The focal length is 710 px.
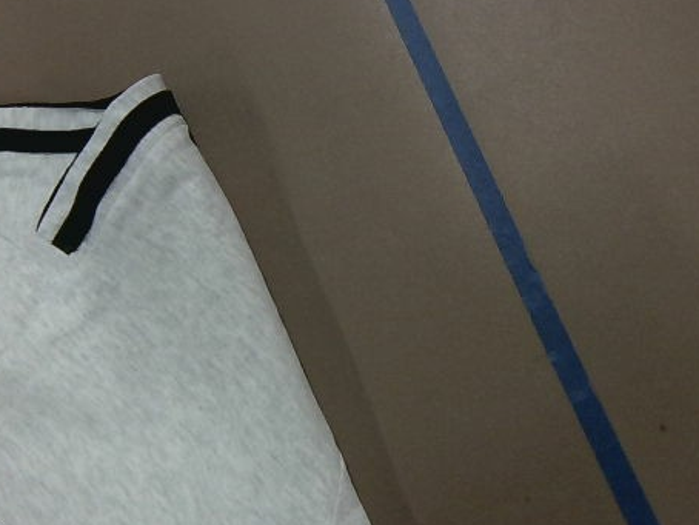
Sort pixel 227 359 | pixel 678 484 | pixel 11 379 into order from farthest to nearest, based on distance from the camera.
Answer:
pixel 11 379
pixel 227 359
pixel 678 484

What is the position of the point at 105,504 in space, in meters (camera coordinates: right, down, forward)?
(-0.101, 0.100, 0.302)

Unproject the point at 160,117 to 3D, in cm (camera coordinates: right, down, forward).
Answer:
(-8.0, -6.2, 30.5)

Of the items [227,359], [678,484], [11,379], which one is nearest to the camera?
[678,484]

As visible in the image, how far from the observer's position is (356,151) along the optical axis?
307 millimetres

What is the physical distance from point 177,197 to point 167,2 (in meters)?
0.114

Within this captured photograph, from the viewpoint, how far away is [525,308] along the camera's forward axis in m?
0.275

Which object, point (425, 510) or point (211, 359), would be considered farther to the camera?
point (211, 359)

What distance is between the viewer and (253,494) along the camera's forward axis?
0.907 ft

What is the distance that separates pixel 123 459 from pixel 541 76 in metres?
0.236

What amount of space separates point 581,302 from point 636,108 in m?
0.081

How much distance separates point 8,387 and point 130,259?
0.260ft

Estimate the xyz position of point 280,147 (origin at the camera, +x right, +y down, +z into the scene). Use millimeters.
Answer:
(-31, -52, 317)

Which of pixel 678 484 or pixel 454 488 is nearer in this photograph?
pixel 678 484

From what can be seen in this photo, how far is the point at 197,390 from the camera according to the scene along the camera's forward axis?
0.296 m

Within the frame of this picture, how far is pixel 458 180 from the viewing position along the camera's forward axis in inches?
11.48

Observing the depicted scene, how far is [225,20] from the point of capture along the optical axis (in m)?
0.338

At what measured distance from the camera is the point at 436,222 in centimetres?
29.1

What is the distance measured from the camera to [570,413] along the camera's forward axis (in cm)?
26.3

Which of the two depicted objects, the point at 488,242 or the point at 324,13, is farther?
the point at 324,13

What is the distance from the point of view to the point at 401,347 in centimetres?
28.6

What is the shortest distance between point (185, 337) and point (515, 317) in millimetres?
135

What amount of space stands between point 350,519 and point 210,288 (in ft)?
0.347
